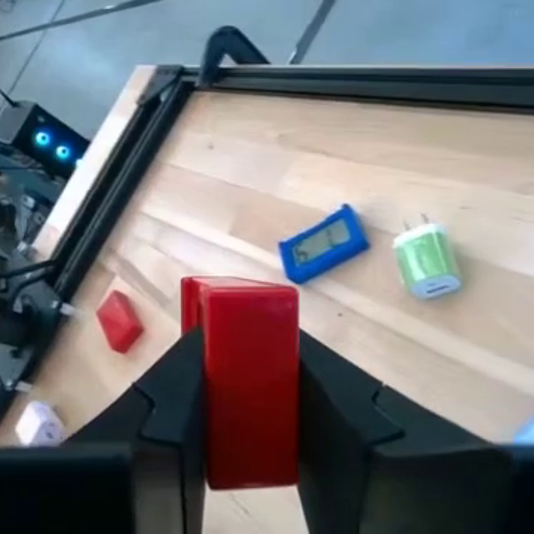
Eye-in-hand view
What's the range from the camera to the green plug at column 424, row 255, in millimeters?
281 mm

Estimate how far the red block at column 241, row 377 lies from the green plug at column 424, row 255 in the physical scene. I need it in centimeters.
24 cm

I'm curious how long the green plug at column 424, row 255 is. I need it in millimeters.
43 mm

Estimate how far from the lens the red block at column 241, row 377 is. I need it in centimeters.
8 cm

